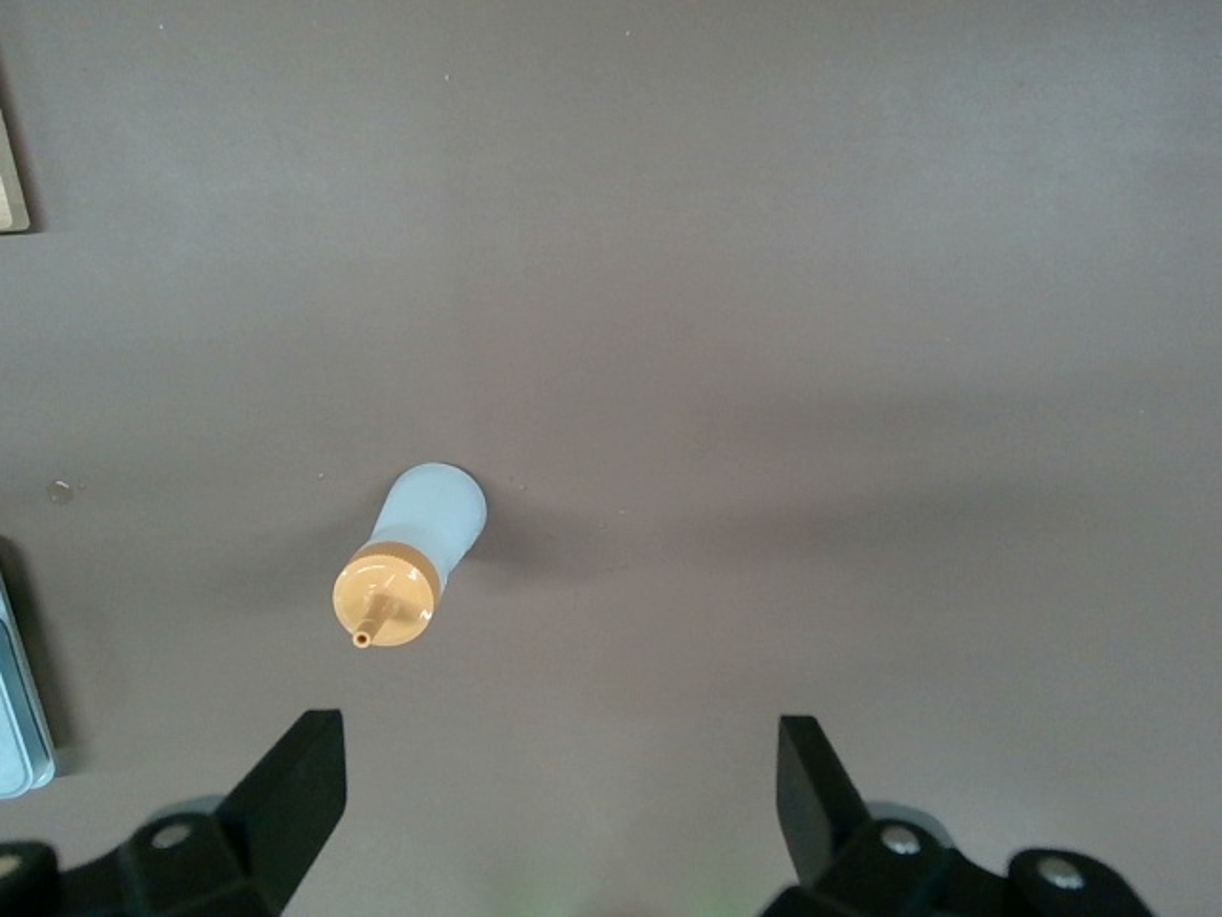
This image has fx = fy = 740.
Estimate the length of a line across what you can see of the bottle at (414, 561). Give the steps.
Actual size: about 4.8 cm
Edge pixels: (371, 535), (445, 580)
Size in the image = sqrt((445 - 371)^2 + (580 - 535)^2) = 87 px
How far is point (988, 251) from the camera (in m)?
0.51
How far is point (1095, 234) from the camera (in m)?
0.51
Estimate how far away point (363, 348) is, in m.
0.51
